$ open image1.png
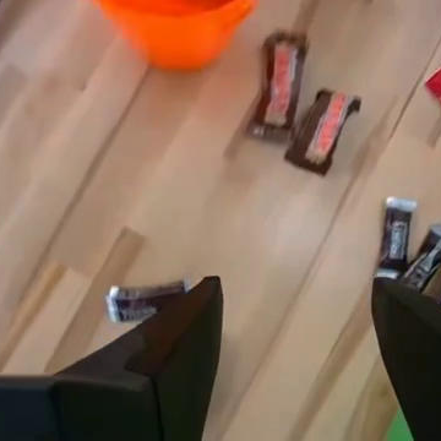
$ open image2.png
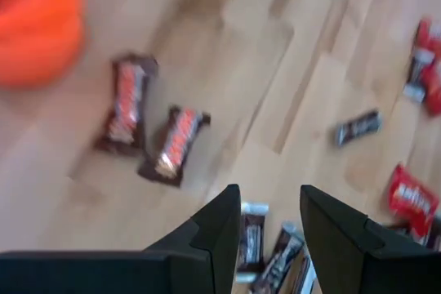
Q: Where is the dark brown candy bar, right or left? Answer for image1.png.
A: right
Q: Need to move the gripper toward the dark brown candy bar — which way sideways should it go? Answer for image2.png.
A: left
